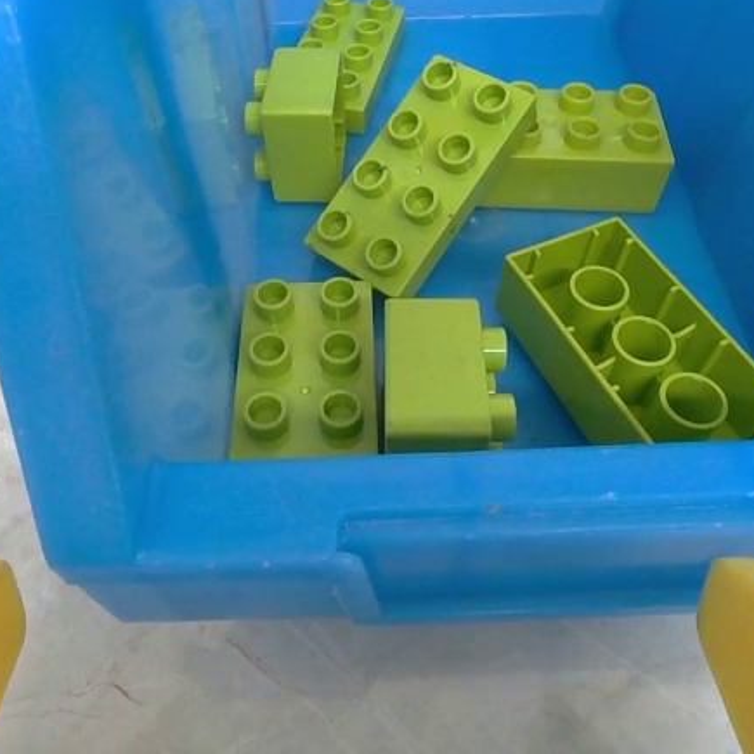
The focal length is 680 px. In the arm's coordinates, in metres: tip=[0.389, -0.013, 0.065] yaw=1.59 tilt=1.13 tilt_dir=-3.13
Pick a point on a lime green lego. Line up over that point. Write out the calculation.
Lime green lego: at (638, 363)
Going straight down, the gripper lands at: (359, 609)
Offset right in the image ≈ 0.057 m
Offset up in the image ≈ 0.052 m
Image right, in the arm's axes = (cos(yaw), sin(yaw)) = (cos(1.59), sin(1.59)) = (-0.019, 1.000)
Image up, in the arm's axes = (-sin(yaw), cos(yaw)) = (-1.000, -0.019)
Move = offset right × image right + offset up × image up = 0.057 × (-0.019, 1.000) + 0.052 × (-1.000, -0.019) = (-0.053, 0.056) m
New position = tip + move = (0.389, -0.013) + (-0.053, 0.056) = (0.336, 0.043) m
Length of the move = √((-0.053)² + 0.056²) = 0.077 m
Already lined up (within 0.02 m)? 0.077 ≥ 0.02, so no
